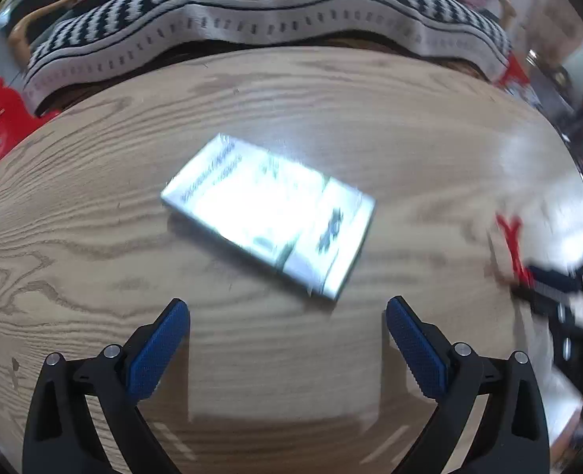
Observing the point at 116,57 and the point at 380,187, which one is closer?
the point at 380,187

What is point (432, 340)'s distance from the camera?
74 millimetres

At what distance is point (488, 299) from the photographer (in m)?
0.13

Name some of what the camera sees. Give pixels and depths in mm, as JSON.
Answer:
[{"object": "box", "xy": [270, 212], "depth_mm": 113}, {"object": "table", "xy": [86, 212], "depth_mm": 131}]

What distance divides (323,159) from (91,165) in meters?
0.18

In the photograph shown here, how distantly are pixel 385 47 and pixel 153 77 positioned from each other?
1.985 feet

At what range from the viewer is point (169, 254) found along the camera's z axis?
12.6cm

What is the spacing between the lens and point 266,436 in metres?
0.10

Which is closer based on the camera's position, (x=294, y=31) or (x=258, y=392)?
(x=258, y=392)

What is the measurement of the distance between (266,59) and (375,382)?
0.872 ft

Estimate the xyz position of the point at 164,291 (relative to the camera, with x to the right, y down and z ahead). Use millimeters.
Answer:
(-70, 31, 120)

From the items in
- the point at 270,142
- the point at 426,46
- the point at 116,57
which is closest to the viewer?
the point at 270,142

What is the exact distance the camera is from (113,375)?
0.165 ft

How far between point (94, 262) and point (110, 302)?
3.1 centimetres

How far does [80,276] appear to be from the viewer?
11.7 cm

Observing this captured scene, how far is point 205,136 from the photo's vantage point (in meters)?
0.15

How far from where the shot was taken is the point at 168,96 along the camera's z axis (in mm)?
166

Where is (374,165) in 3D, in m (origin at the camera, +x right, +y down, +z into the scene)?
(0.056, -0.047, 0.151)
